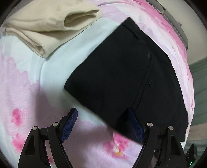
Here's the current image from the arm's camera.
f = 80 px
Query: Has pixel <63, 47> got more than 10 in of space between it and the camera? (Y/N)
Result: N
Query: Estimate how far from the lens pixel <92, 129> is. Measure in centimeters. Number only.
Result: 11.3
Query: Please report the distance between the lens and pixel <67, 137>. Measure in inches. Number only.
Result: 2.7
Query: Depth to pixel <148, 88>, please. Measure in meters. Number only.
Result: 0.137
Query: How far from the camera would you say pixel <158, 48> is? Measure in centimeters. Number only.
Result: 16.8
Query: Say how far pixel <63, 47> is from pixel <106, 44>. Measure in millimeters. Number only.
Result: 81
